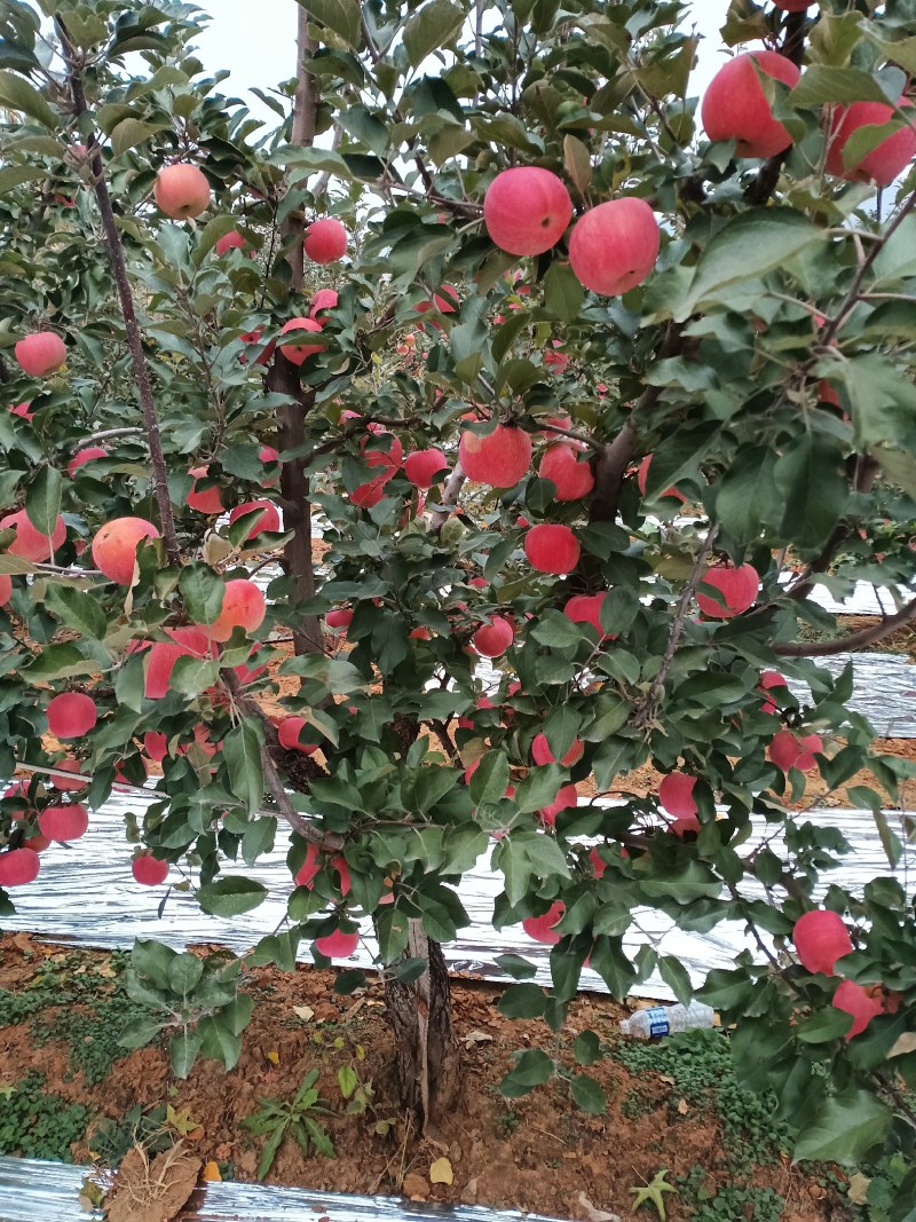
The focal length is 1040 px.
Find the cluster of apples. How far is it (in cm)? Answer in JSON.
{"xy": [823, 960], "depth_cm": 119.9}
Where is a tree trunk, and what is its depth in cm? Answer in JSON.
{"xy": [424, 1033], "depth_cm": 185.8}
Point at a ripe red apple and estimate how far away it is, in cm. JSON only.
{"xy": [748, 104], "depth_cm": 86.8}
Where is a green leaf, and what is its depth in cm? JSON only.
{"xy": [748, 253], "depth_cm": 64.8}
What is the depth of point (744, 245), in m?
0.65
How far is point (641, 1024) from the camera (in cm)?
210.4
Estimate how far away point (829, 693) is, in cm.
133.9
